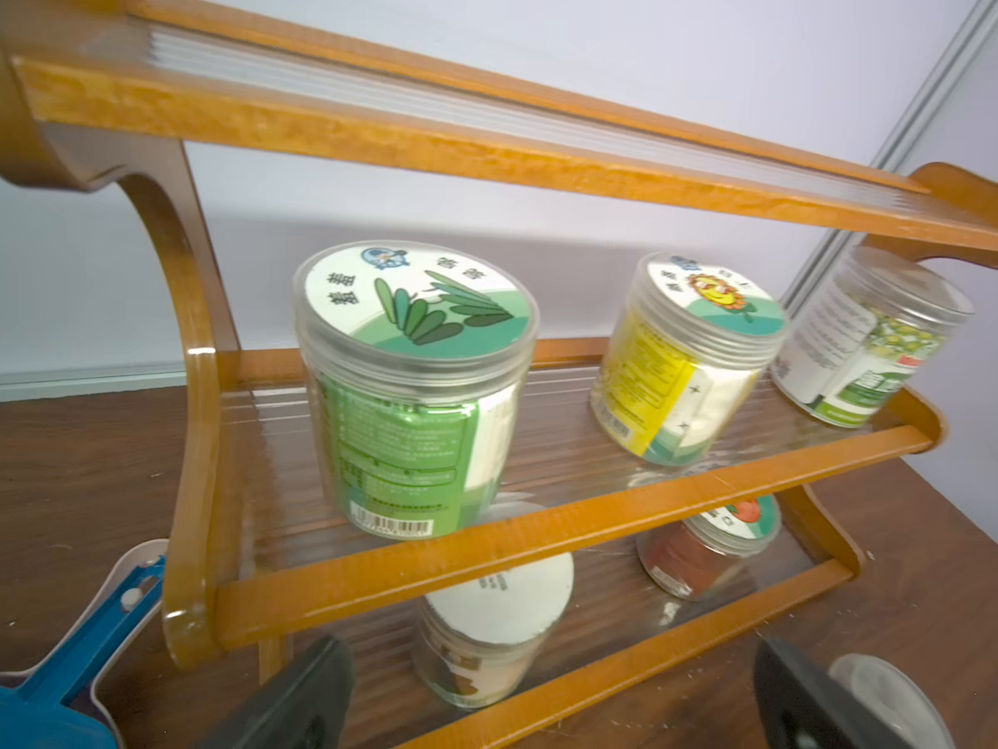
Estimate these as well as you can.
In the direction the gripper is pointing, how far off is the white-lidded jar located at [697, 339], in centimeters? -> 12.8 cm
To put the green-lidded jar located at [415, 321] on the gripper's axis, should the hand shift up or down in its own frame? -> Up
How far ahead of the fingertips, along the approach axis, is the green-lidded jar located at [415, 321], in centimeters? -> 7.8 cm
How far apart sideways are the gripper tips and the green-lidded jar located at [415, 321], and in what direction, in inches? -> 1.8 in to the left
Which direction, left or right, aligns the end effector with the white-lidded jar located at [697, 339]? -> Right
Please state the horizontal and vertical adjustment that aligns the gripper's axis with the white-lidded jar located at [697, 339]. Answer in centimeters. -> 7.3 cm to the right and 2.0 cm up
